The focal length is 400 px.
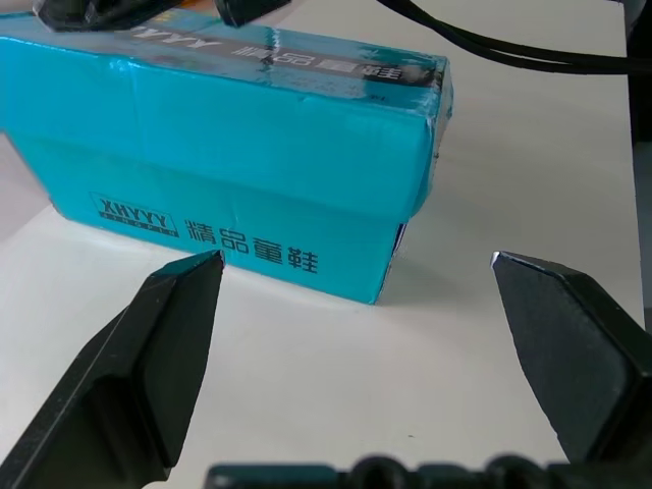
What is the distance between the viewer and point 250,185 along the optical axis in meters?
0.174

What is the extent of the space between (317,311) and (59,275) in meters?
0.152

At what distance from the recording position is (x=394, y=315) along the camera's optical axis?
0.707ft

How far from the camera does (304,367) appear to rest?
7.75 inches

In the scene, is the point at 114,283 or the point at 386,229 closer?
the point at 386,229

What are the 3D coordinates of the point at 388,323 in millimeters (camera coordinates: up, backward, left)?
(-41, -212, -33)

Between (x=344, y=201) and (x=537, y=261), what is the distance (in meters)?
0.089

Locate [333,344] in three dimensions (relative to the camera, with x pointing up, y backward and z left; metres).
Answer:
(-0.050, -0.205, -0.004)

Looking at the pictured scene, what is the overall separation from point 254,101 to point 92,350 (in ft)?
0.370

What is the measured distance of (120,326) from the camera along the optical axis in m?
0.066

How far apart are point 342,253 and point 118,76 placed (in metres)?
0.121

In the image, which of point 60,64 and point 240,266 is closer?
point 60,64

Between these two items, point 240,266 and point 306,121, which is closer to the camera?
point 306,121

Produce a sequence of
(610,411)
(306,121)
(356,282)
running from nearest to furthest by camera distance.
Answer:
(610,411) < (306,121) < (356,282)

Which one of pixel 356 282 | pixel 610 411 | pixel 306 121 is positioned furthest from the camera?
pixel 356 282

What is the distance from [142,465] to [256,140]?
12.2 cm

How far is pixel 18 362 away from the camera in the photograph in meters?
0.197

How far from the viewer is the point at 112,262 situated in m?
0.236

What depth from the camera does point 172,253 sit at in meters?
0.239

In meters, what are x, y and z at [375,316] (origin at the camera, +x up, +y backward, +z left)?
(-0.038, -0.215, -0.026)

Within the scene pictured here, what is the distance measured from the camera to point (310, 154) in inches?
6.15

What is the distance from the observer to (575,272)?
3.08 inches

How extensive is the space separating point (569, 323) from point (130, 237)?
24.2cm
